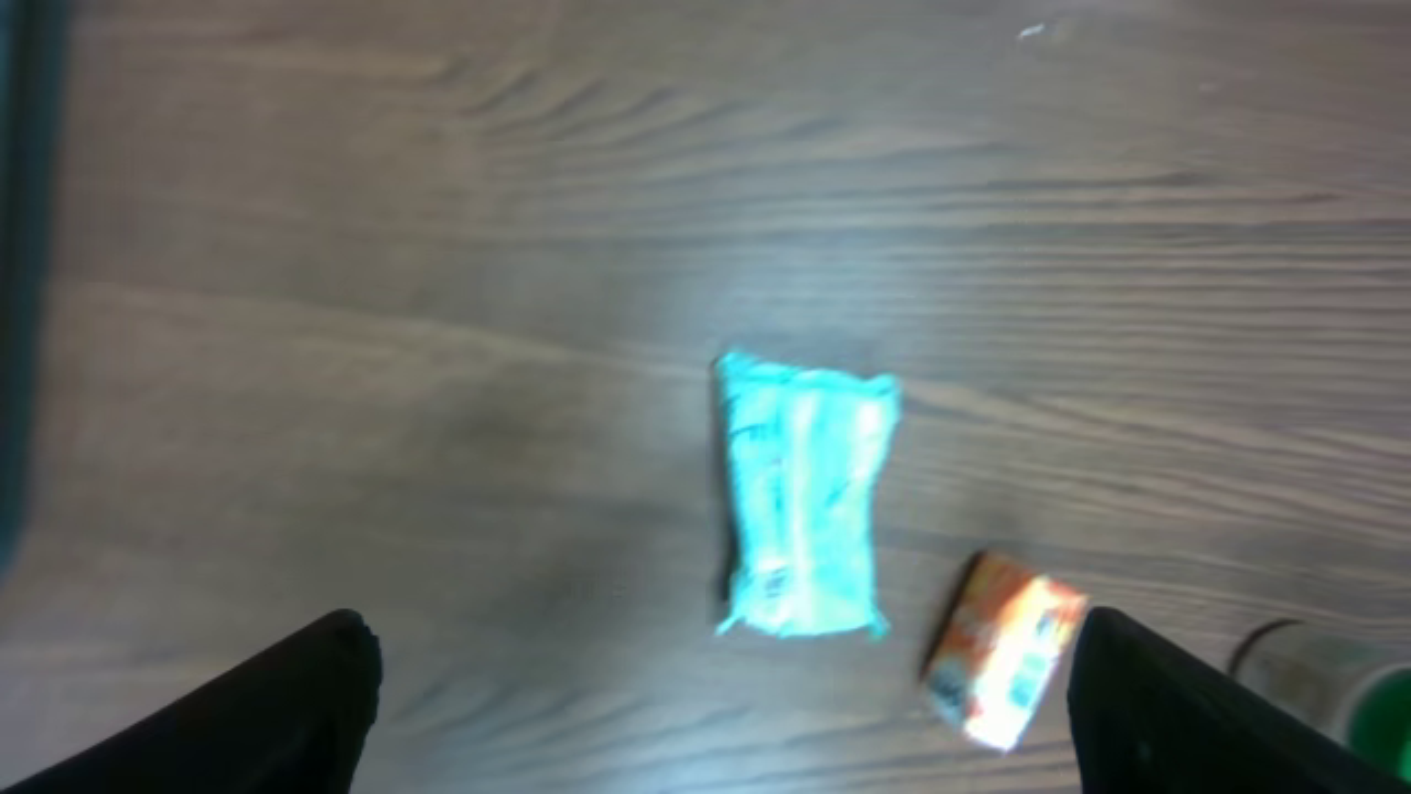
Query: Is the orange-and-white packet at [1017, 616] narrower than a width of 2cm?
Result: No.
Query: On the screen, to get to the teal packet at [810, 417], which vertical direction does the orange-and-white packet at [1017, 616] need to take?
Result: up
